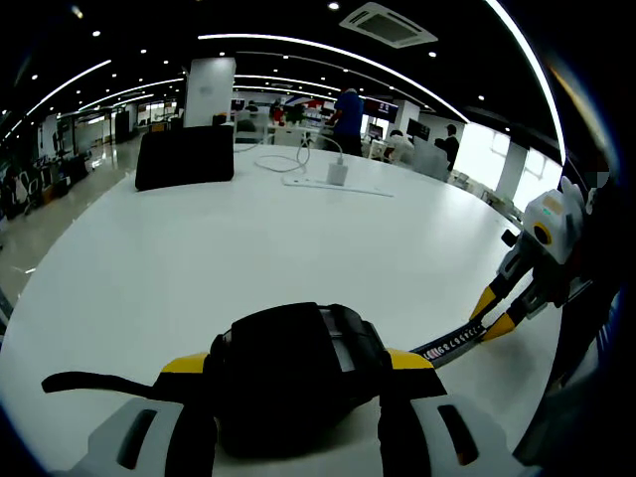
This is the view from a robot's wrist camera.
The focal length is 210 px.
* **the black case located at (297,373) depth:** 59 millimetres
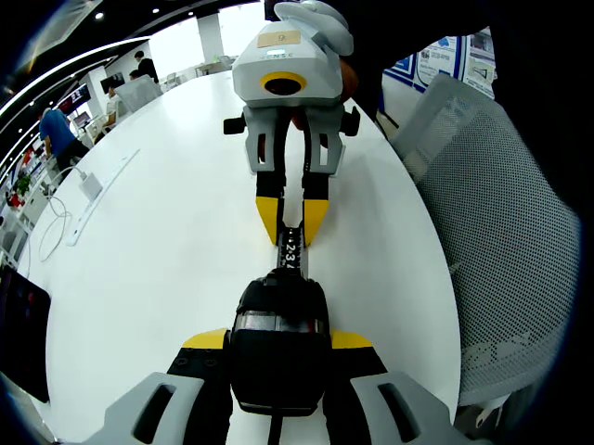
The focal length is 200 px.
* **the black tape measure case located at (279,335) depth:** 76 millimetres
